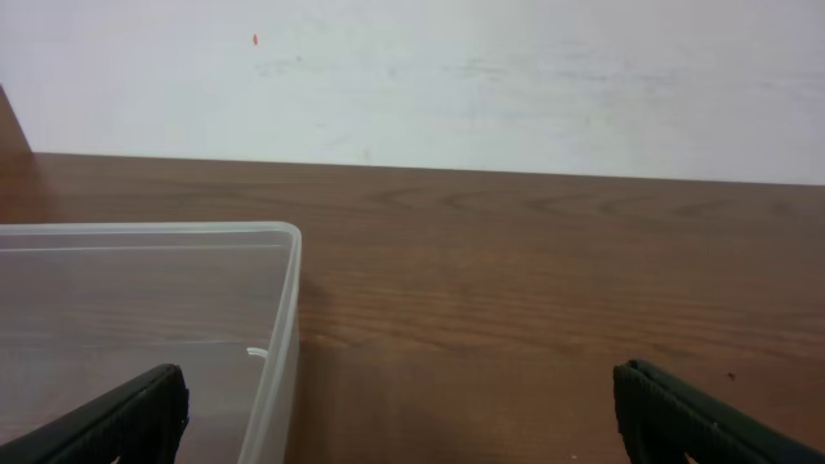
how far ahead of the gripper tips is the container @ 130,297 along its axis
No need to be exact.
22 cm
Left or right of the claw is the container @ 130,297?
left
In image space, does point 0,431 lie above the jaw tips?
no
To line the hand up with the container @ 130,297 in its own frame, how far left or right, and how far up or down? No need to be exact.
left by 24 cm, down by 13 cm
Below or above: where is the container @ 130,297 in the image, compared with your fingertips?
above
